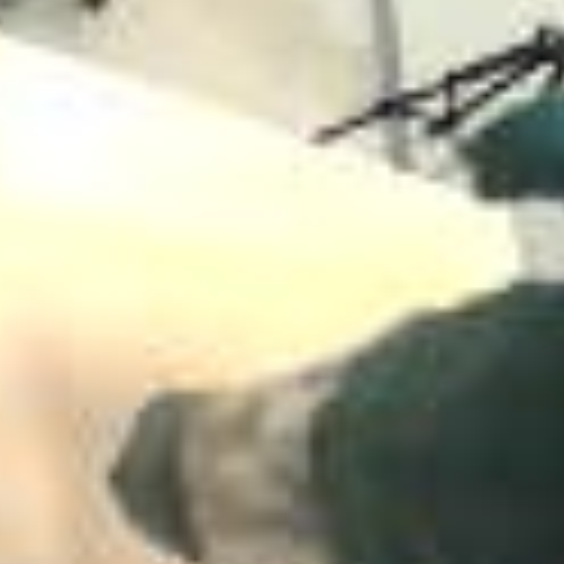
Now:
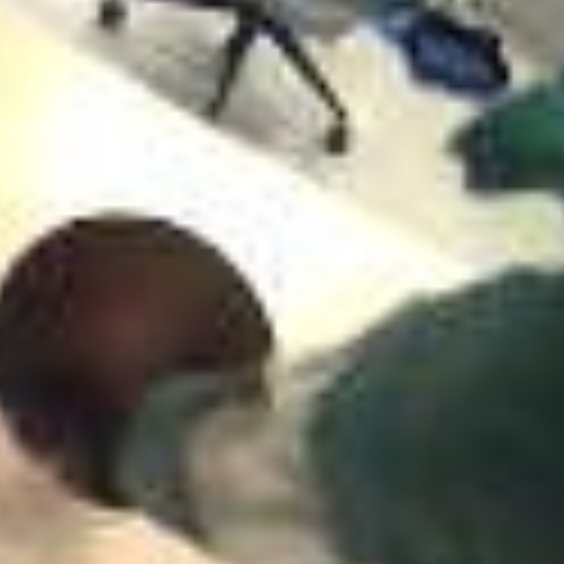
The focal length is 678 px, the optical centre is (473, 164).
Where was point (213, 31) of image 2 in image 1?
out of view
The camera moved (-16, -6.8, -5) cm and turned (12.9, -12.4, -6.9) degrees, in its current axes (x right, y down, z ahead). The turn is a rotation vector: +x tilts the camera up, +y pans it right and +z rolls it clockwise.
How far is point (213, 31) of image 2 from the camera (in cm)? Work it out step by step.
Same point in image 1: out of view, so can't triangulate
Estimated depth ≈ 159.9 cm
